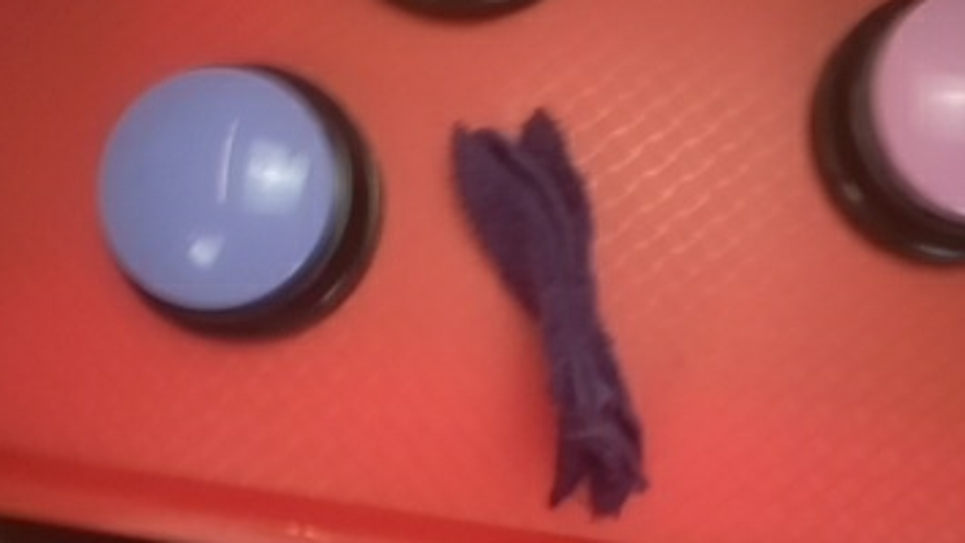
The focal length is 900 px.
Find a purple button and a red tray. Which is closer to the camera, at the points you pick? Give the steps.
Purple button: at (224, 178), depth ≈ 24.2 cm
Red tray: at (865, 413), depth ≈ 27.6 cm
Depths: 24.2 < 27.6
Answer: purple button
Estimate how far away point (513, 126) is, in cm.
27.1
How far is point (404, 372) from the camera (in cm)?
27.2
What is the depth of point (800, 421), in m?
0.28
